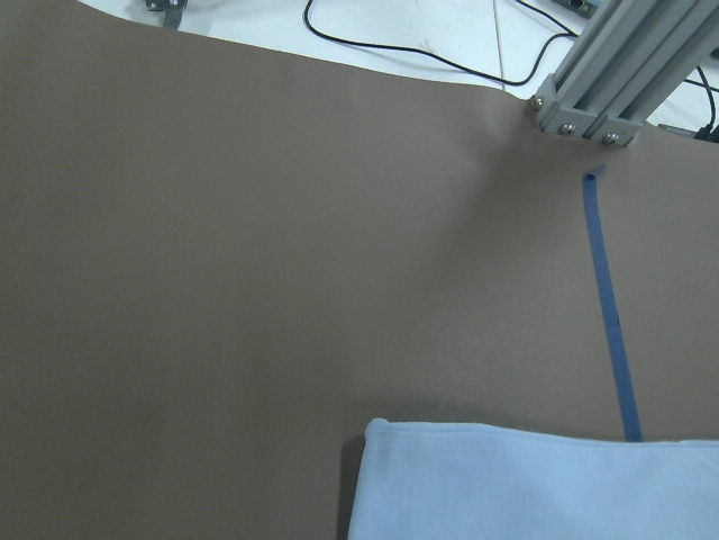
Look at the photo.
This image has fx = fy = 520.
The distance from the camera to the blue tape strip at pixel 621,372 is 284 millimetres.
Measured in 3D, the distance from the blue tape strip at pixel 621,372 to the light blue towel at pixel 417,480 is 133 millimetres.
